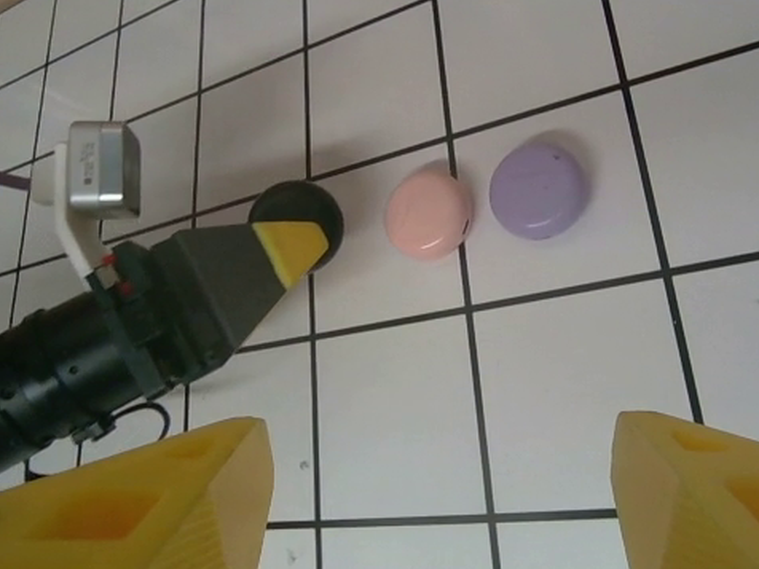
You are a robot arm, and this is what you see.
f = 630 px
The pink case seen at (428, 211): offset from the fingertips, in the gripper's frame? left 0.2 cm / down 7.5 cm / forward 23.3 cm
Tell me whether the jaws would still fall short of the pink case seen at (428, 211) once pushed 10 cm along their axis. yep
